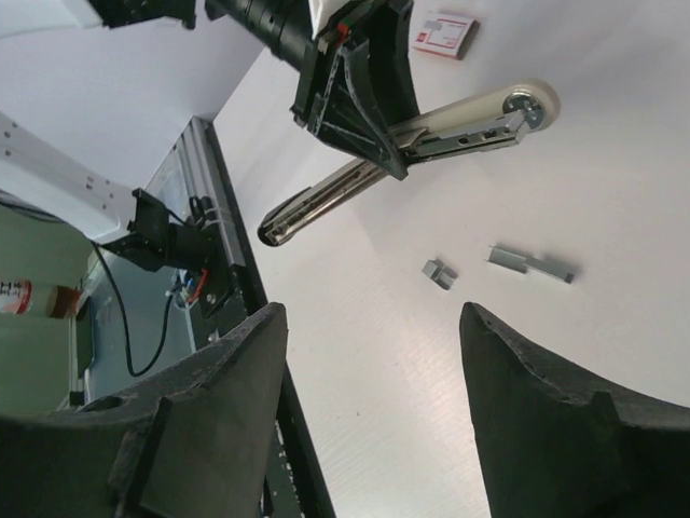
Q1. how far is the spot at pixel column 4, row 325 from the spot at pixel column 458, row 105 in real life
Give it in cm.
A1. 165.9 centimetres

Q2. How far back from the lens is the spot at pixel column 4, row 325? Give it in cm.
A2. 149.6 centimetres

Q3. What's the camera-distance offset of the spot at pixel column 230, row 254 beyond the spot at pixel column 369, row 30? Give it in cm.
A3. 32.5 centimetres

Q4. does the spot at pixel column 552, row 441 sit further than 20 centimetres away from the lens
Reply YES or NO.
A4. NO

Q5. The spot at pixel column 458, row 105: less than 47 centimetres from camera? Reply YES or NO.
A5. YES

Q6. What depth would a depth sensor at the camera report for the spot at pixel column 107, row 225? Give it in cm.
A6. 56.0 centimetres

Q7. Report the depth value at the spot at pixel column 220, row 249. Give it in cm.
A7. 67.1 centimetres

